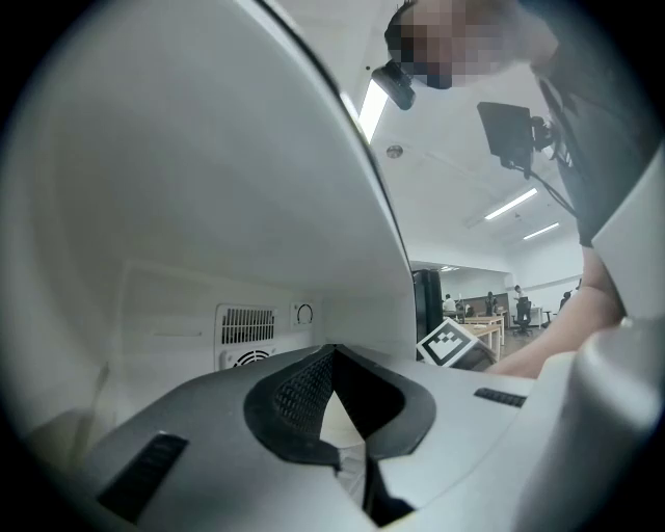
Prompt: For the log: distance between the surface at (391, 223) and the surface at (360, 323)?
[A] 26.2 cm [B] 17.0 cm [C] 11.0 cm [D] 7.1 cm
Response: A

Prompt: How far is the surface at (391, 223) from me, looking through this camera?
[A] 5.3 cm [B] 8.4 cm
Response: B

Prompt: The surface at (360, 323) — depth?
[A] 44.6 cm [B] 30.8 cm
Response: B

Prompt: Depth reading at the surface at (410, 210)?
[A] 316.3 cm [B] 160.7 cm
Response: A

Prompt: how far away is the surface at (231, 285) from the camera in this shot
[A] 19.1 cm [B] 186.1 cm [C] 87.1 cm [D] 40.8 cm
Response: A

Prompt: Tell me if the surface at (191, 303) is nearer to the camera than 30 cm.
[A] No [B] Yes
Response: B

Prompt: Give me the depth of the surface at (402, 189).
[A] 114.0 cm [B] 73.8 cm [C] 272.2 cm [D] 176.2 cm
Response: C

